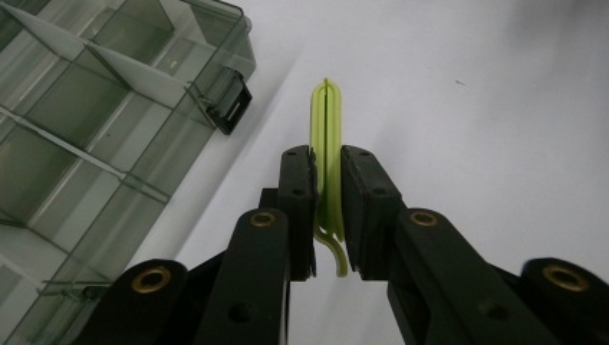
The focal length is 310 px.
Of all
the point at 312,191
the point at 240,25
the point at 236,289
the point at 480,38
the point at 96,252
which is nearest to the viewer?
the point at 236,289

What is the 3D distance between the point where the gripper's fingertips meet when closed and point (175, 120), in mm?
79

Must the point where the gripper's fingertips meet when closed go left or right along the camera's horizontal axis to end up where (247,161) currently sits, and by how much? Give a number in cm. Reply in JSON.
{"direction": "left", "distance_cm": 4.1}

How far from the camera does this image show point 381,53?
19.1 cm

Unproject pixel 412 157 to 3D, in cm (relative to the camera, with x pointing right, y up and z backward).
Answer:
(5.8, 0.8, -16.7)

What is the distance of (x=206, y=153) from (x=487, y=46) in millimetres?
179

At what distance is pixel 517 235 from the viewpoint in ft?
0.49

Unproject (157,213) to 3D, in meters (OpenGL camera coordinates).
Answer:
(-0.077, -0.021, -0.162)

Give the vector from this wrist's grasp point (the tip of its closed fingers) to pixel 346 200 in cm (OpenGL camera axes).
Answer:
(0.3, -0.1, 2.3)

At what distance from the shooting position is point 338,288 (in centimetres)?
14.7

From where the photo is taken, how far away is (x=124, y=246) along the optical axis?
0.15 metres

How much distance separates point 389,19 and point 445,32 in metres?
0.04

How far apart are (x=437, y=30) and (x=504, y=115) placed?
0.221ft

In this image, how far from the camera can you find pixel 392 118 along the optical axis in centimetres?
17.5

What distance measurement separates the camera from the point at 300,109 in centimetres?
18.1

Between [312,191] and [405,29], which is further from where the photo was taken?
[405,29]

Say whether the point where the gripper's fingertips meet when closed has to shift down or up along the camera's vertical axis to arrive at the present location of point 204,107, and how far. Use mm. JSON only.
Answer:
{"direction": "up", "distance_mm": 39}

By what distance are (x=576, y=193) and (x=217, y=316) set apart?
0.608ft

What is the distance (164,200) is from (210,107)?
0.180 ft

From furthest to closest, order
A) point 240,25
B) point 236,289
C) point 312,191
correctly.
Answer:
point 240,25 → point 312,191 → point 236,289

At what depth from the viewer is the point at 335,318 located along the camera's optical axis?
14.3 centimetres

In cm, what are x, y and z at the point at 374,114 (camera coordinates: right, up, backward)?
(3.9, 3.3, -17.7)

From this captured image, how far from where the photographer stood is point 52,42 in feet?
0.60

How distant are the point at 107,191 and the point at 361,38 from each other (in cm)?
17.4

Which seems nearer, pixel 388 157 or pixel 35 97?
pixel 388 157

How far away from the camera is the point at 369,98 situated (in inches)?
7.10

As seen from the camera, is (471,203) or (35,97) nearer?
(471,203)
